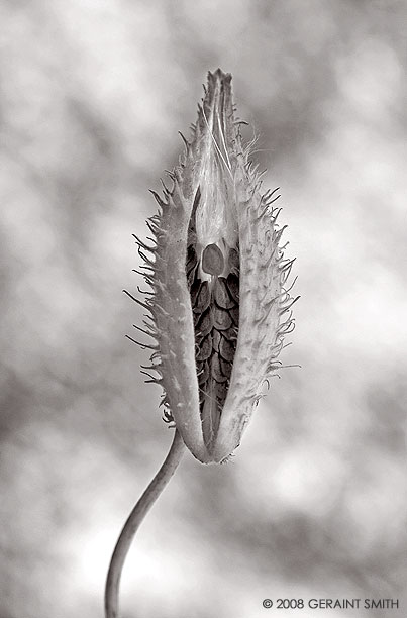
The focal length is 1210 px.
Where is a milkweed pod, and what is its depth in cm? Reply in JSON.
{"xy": [216, 284], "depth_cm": 29.1}
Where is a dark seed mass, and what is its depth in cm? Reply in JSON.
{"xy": [212, 320], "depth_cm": 28.9}
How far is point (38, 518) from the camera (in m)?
0.378
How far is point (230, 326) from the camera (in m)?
0.289
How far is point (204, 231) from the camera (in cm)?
29.4
